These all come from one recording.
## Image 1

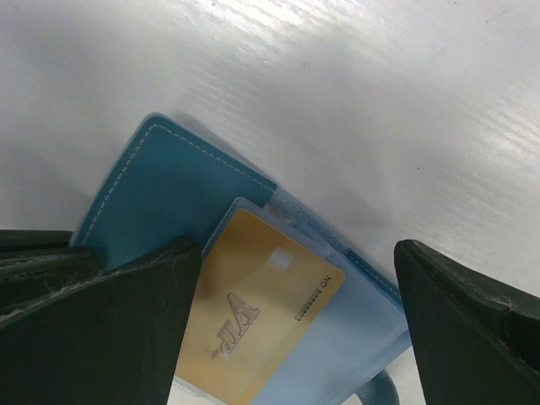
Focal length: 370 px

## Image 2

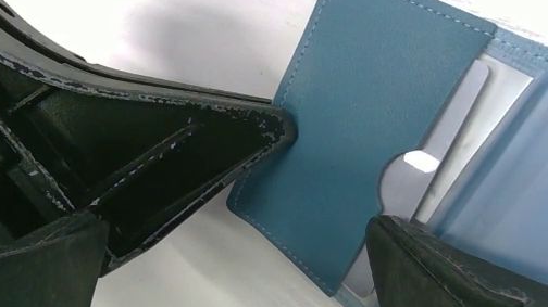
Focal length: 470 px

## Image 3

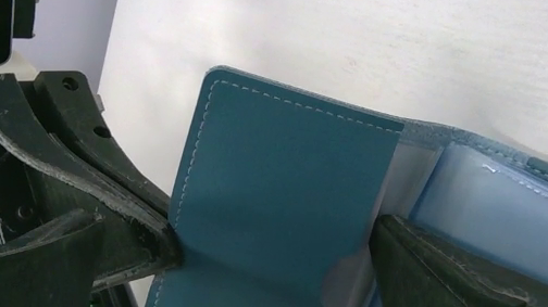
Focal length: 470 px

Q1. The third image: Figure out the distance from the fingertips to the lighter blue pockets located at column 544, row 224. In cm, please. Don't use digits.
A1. Eight centimetres

